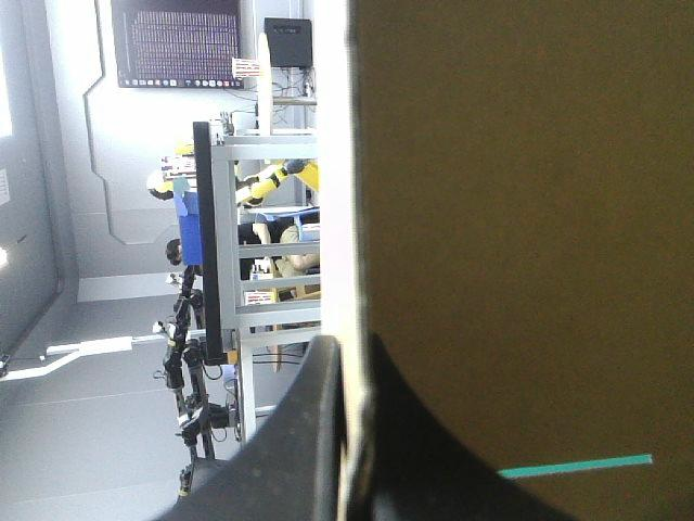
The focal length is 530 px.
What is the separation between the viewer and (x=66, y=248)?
17.070 feet

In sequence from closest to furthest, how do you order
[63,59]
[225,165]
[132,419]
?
[225,165] < [132,419] < [63,59]

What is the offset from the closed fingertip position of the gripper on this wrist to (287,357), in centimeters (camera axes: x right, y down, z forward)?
(-40.7, 88.6, 385.2)

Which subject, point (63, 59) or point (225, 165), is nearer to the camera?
point (225, 165)

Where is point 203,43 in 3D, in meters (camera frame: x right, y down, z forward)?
(-1.333, -1.819, 5.166)

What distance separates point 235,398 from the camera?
7.540 ft

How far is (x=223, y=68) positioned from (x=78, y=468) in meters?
3.63

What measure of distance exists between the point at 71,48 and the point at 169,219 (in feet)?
5.80

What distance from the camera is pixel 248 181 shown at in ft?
13.32

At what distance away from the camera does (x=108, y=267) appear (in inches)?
211.10

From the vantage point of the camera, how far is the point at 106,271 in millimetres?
5365

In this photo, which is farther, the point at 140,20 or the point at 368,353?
the point at 140,20

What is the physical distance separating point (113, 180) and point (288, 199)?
5.561 feet

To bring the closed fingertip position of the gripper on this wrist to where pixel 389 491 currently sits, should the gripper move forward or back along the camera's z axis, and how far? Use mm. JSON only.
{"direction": "back", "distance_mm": 56}

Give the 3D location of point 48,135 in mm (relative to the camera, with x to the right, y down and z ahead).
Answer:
(-2694, -905, 4959)

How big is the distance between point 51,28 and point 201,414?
4248 millimetres

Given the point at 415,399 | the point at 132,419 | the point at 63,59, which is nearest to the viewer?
the point at 415,399

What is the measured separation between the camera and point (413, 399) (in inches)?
3.47

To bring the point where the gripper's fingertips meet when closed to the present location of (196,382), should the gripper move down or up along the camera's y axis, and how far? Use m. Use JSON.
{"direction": "down", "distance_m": 0.525}

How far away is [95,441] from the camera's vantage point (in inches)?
147.63

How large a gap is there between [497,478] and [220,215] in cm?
189.4

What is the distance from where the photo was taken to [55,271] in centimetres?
520.1

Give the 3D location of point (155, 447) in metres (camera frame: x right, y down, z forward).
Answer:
(-1.280, 1.466, 3.705)

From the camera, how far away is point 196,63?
5.18 m

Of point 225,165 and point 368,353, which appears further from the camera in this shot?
point 225,165

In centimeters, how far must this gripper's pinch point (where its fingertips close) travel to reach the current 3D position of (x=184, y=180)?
239.8

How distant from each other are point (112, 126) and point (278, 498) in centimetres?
559.2
